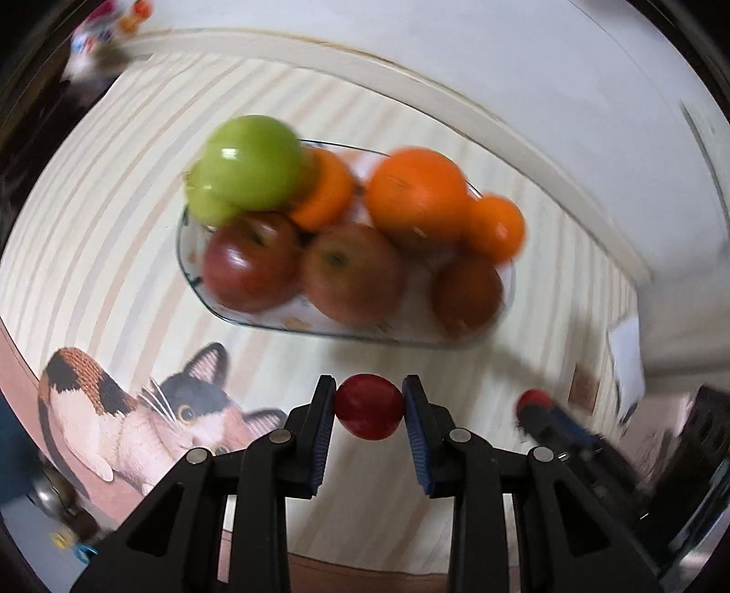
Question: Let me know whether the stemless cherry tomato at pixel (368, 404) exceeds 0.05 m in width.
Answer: Nope

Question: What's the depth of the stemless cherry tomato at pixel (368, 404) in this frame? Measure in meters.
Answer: Approximately 0.110 m

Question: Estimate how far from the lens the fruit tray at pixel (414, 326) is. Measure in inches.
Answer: Approximately 8.0 in

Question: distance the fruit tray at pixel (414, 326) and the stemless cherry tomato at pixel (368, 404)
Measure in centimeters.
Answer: Approximately 10.4 cm

